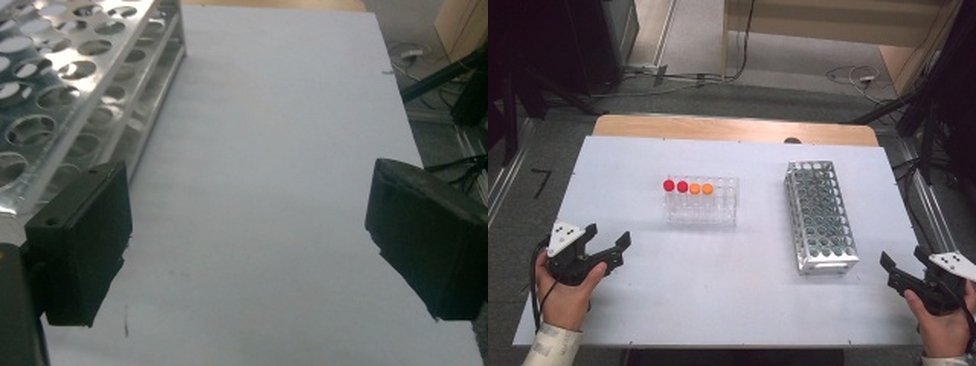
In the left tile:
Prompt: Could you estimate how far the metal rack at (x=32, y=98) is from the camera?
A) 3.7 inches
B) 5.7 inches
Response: B

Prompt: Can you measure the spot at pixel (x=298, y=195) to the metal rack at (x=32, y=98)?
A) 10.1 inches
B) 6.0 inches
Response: B

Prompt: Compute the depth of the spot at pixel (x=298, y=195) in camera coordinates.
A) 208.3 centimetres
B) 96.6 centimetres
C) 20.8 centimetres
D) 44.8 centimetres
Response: C

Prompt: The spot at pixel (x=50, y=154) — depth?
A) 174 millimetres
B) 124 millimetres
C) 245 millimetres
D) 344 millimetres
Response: B

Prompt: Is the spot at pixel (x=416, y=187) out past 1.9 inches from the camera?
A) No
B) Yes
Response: B

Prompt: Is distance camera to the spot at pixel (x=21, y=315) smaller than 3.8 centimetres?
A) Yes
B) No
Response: B

